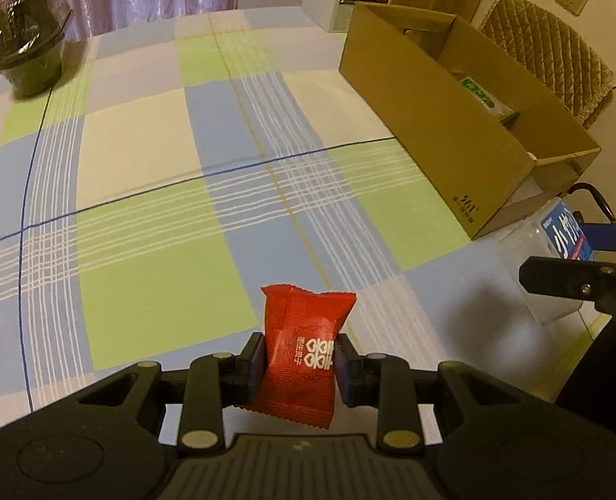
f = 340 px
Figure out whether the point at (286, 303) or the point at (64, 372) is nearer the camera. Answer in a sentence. The point at (286, 303) is closer to the camera.
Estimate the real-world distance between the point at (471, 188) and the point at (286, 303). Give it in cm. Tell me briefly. 26.9cm
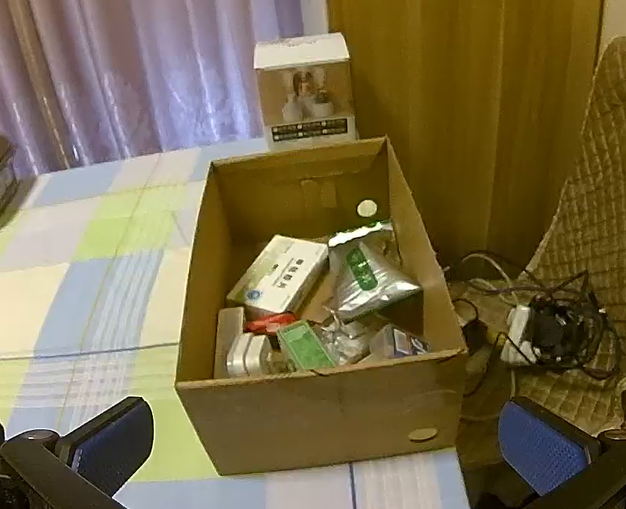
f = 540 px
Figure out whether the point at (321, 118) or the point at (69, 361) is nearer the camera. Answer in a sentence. The point at (69, 361) is closer to the camera.
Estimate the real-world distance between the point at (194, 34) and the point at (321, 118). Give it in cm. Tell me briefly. 104.8cm
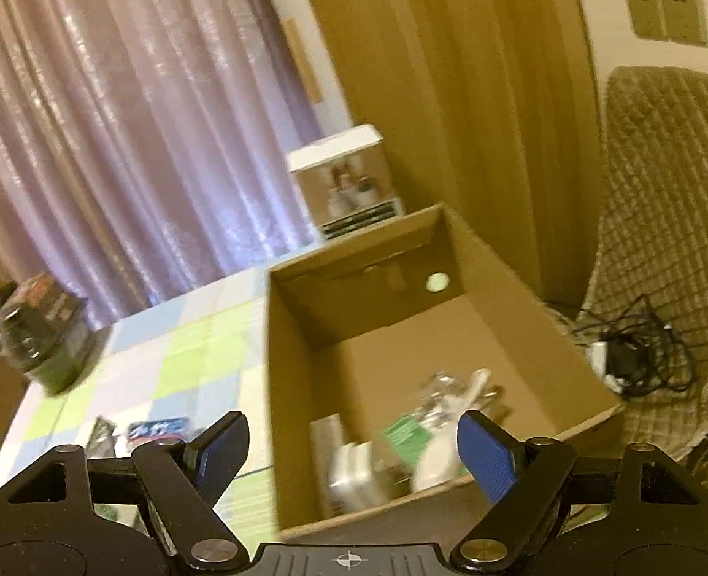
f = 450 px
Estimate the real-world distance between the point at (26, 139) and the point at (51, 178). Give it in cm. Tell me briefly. 17.8cm
